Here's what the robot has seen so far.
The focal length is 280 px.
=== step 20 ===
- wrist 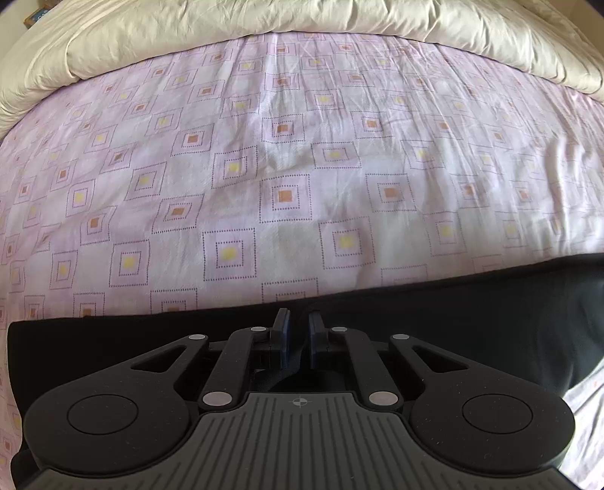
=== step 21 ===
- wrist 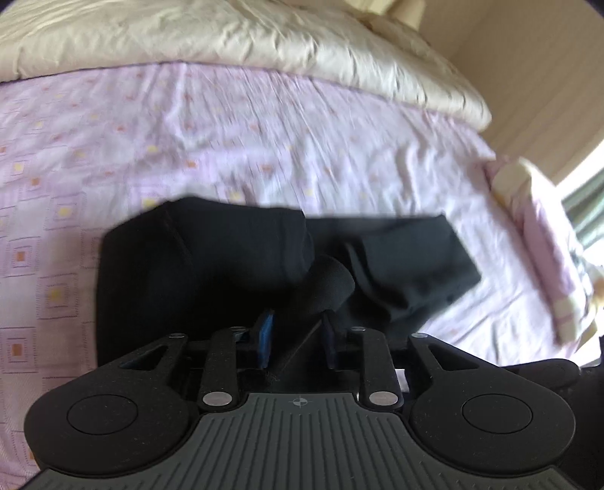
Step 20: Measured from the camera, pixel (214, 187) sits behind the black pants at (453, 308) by 4.5 cm.
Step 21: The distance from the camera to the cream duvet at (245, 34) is 38.0 cm.
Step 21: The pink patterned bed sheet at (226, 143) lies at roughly 30.7 cm from the camera.
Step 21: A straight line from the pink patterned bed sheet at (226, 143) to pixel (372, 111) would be 38.4 cm long.
